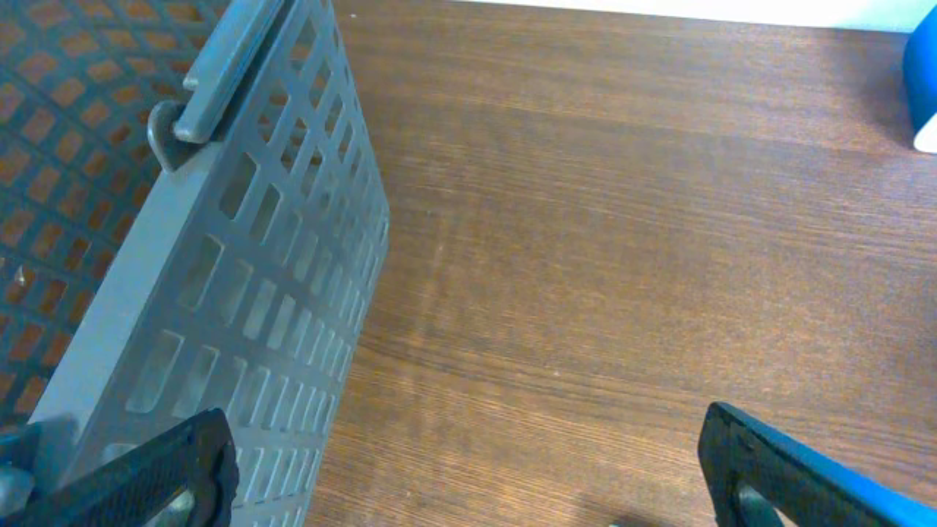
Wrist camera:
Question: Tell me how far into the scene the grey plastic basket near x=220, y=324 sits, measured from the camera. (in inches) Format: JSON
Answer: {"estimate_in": 7.4}

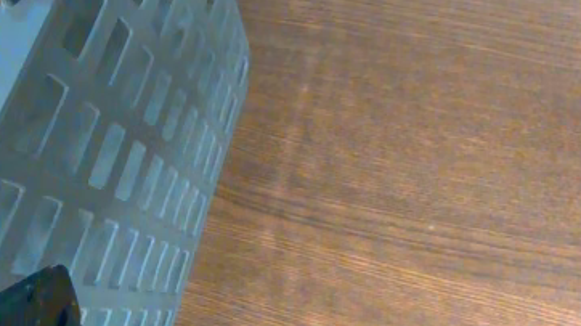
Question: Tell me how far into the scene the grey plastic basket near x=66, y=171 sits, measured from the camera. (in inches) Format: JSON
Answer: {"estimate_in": 7.5}

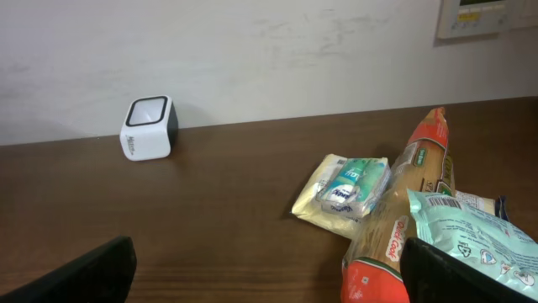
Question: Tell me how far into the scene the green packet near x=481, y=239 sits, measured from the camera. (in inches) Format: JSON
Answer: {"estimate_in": 7.9}

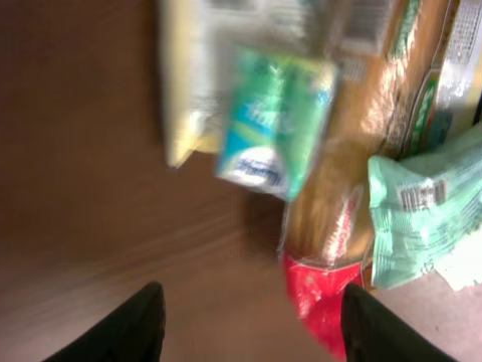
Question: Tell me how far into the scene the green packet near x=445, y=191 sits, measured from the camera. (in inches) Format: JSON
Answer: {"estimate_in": 6.7}

